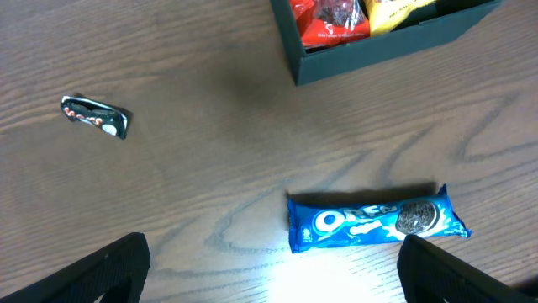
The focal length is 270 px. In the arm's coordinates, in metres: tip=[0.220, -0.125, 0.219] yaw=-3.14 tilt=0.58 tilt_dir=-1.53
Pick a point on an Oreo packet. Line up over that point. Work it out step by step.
Oreo packet: at (351, 225)
Spot straight below the gripper: (274, 204)
Gap right in the image ≈ 0.079 m
Gap up in the image ≈ -0.018 m
Image right, in the arm's axes = (cos(yaw), sin(yaw)) = (cos(-3.14), sin(-3.14)) = (-1.000, -0.002)
Image up, in the arm's axes = (-sin(yaw), cos(yaw)) = (0.002, -1.000)
Move = gap right · image right + gap up · image up = 0.079 · (-1.000, -0.002) + (-0.018) · (0.002, -1.000) = (-0.079, 0.018) m
New position = tip + move = (0.220, -0.125) + (-0.079, 0.018) = (0.141, -0.107) m
Length of the move = √((-0.079)² + 0.018²) = 0.081 m
Already lined up (within 0.02 m)? 0.081 ≥ 0.02, so no
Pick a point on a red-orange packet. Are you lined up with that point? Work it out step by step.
Red-orange packet: at (333, 24)
Spot straight below the gripper: (274, 204)
Gap right in the image ≈ 0.059 m
Gap up in the image ≈ 0.188 m
Image right, in the arm's axes = (cos(yaw), sin(yaw)) = (cos(-3.14), sin(-3.14)) = (-1.000, -0.002)
Image up, in the arm's axes = (-sin(yaw), cos(yaw)) = (0.002, -1.000)
Move = gap right · image right + gap up · image up = 0.059 · (-1.000, -0.002) + 0.188 · (0.002, -1.000) = (-0.059, -0.188) m
New position = tip + move = (0.220, -0.125) + (-0.059, -0.188) = (0.161, -0.313) m
Length of the move = √((-0.059)² + (-0.188)²) = 0.197 m
Lined up (within 0.02 m)? 0.197 ≥ 0.02, so no
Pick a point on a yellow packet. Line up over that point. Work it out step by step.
Yellow packet: at (385, 18)
Spot straight below the gripper: (274, 204)
Gap right in the image ≈ 0.115 m
Gap up in the image ≈ 0.199 m
Image right, in the arm's axes = (cos(yaw), sin(yaw)) = (cos(-3.14), sin(-3.14)) = (-1.000, -0.002)
Image up, in the arm's axes = (-sin(yaw), cos(yaw)) = (0.002, -1.000)
Move = gap right · image right + gap up · image up = 0.115 · (-1.000, -0.002) + 0.199 · (0.002, -1.000) = (-0.115, -0.199) m
New position = tip + move = (0.220, -0.125) + (-0.115, -0.199) = (0.105, -0.324) m
Length of the move = √((-0.115)² + (-0.199)²) = 0.230 m
Already lined up (within 0.02 m)? 0.230 ≥ 0.02, so no
